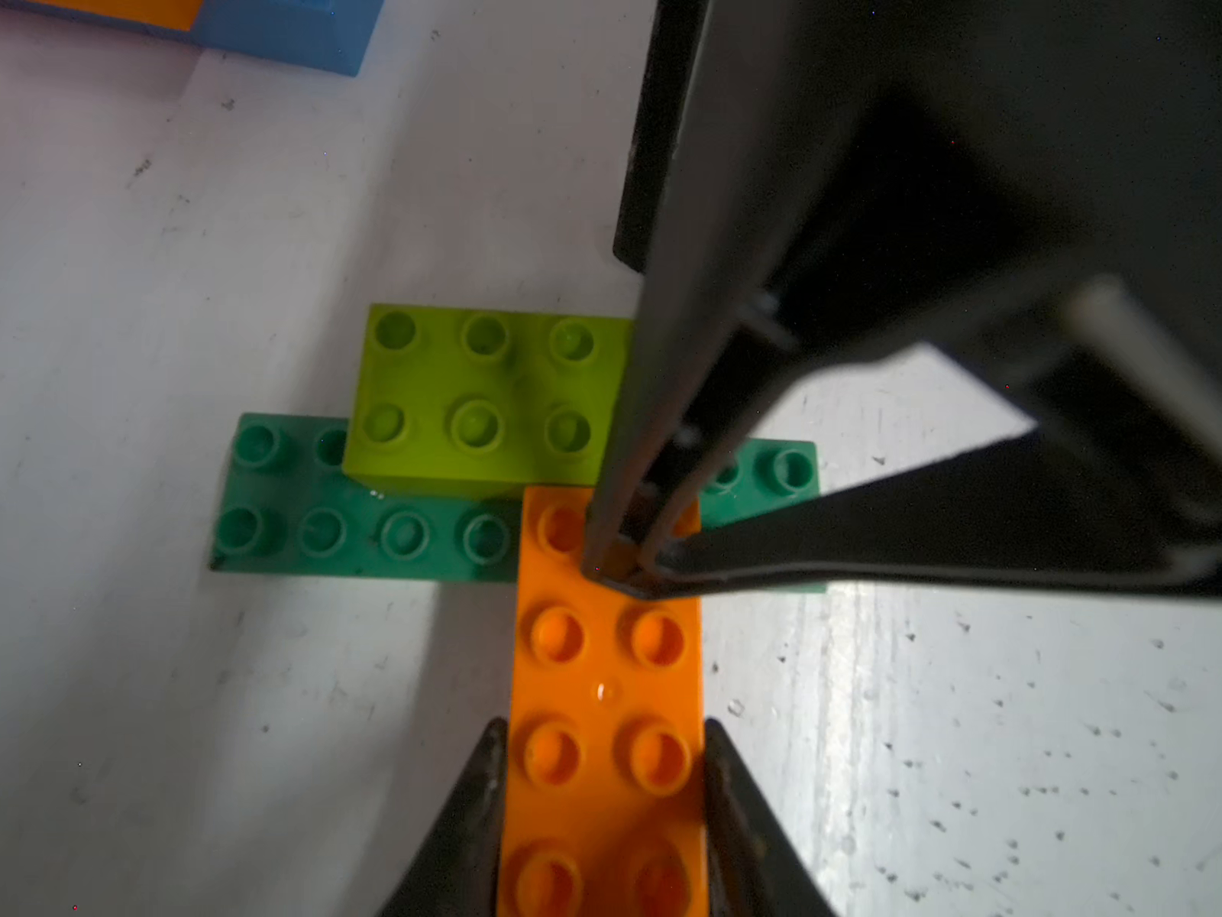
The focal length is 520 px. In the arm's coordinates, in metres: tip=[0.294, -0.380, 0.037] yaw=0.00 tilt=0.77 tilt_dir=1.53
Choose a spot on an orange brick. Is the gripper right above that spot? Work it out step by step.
Orange brick: pixel (606, 636)
Going straight down, the gripper lands at: (603, 739)
Gap right in the image ≈ 0.000 m
Gap up in the image ≈ 0.017 m
Image right, in the arm's axes = (cos(yaw), sin(yaw)) = (cos(0.00), sin(0.00)) = (1.000, 0.000)
Image up, in the arm's axes = (-sin(yaw), cos(yaw)) = (0.000, 1.000)
Move = gap right × image right + gap up × image up = 0.000 × (1.000, 0.000) + 0.017 × (0.000, 1.000) = (0.000, 0.017) m
New position = tip + move = (0.294, -0.380) + (0.000, 0.017) = (0.294, -0.363) m
Length of the move = √(0.000² + 0.017²) = 0.017 m
Lined up (within 0.02 m)? 0.017 < 0.02, so yes
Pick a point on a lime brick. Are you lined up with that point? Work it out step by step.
Lime brick: pixel (475, 387)
Going straight down, the gripper lands at: (603, 739)
Gap right in the image ≈ -0.024 m
Gap up in the image ≈ 0.059 m
Image right, in the arm's axes = (cos(yaw), sin(yaw)) = (cos(0.00), sin(0.00)) = (1.000, 0.000)
Image up, in the arm's axes = (-sin(yaw), cos(yaw)) = (0.000, 1.000)
Move = gap right × image right + gap up × image up = -0.024 × (1.000, 0.000) + 0.059 × (0.000, 1.000) = (-0.024, 0.059) m
New position = tip + move = (0.294, -0.380) + (-0.024, 0.059) = (0.270, -0.321) m
Length of the move = √((-0.024)² + 0.059²) = 0.064 m
Lined up (within 0.02 m)? 0.064 ≥ 0.02, so no
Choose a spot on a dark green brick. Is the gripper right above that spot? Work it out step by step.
Dark green brick: pixel (365, 539)
Going straight down, the gripper lands at: (603, 739)
Gap right in the image ≈ -0.049 m
Gap up in the image ≈ 0.035 m
Image right, in the arm's axes = (cos(yaw), sin(yaw)) = (cos(0.00), sin(0.00)) = (1.000, 0.000)
Image up, in the arm's axes = (-sin(yaw), cos(yaw)) = (0.000, 1.000)
Move = gap right × image right + gap up × image up = -0.049 × (1.000, 0.000) + 0.035 × (0.000, 1.000) = (-0.049, 0.035) m
New position = tip + move = (0.294, -0.380) + (-0.049, 0.035) = (0.245, -0.345) m
Length of the move = √((-0.049)² + 0.035²) = 0.060 m
Lined up (within 0.02 m)? 0.060 ≥ 0.02, so no
